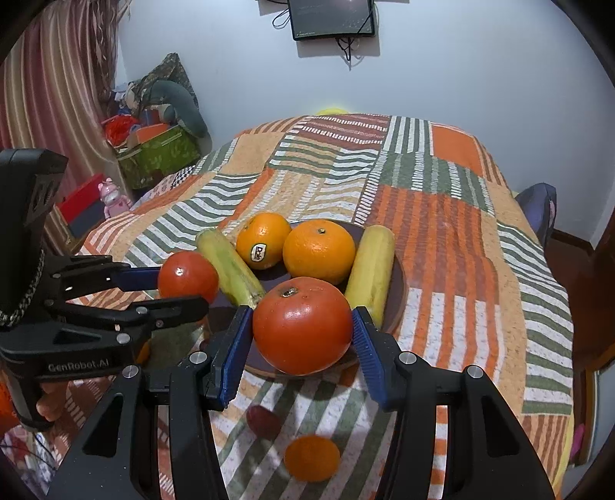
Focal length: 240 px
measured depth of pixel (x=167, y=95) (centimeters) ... 109.3
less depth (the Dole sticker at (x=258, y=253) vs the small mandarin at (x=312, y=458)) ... small mandarin
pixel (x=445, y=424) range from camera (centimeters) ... 11.6
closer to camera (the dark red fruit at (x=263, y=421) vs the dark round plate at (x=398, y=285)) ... dark red fruit
